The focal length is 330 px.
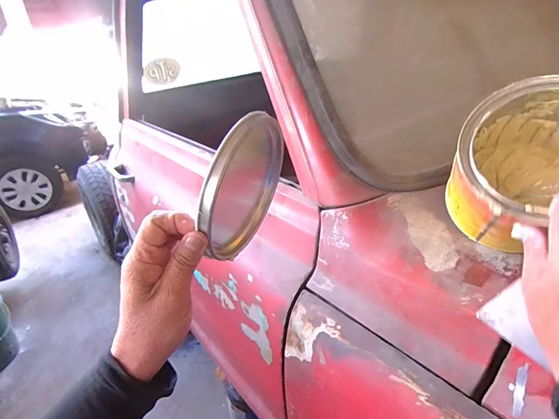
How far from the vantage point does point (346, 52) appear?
63.4 cm

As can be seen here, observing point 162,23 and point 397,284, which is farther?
point 162,23

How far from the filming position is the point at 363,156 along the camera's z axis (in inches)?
22.75

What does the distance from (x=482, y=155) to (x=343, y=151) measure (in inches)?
8.05

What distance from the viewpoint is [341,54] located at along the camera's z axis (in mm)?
629

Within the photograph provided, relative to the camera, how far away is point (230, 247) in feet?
1.162

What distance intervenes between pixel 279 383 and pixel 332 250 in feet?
1.052

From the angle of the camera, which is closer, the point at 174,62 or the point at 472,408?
the point at 472,408

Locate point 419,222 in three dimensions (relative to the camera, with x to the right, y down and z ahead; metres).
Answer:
(0.213, 0.020, 0.521)

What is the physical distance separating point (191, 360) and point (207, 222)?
1670mm

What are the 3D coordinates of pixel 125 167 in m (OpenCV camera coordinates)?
(-0.559, -0.150, 1.165)

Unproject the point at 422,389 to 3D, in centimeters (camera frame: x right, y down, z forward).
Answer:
(18.0, 22.9, 43.2)

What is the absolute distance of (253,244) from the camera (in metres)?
0.669

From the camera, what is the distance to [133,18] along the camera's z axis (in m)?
1.157

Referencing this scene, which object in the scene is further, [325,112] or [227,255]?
[325,112]

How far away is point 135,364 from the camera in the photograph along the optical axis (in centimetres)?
25.6

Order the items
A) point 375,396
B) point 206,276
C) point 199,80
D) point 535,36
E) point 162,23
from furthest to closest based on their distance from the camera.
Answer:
point 199,80, point 162,23, point 535,36, point 206,276, point 375,396

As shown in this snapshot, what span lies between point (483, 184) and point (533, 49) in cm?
81.3

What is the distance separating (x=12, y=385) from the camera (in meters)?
1.683

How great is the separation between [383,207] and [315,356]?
26.5 centimetres

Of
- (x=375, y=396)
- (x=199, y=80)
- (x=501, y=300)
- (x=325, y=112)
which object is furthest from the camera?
(x=199, y=80)

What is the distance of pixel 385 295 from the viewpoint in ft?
1.613

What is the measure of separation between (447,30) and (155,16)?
1.051 metres
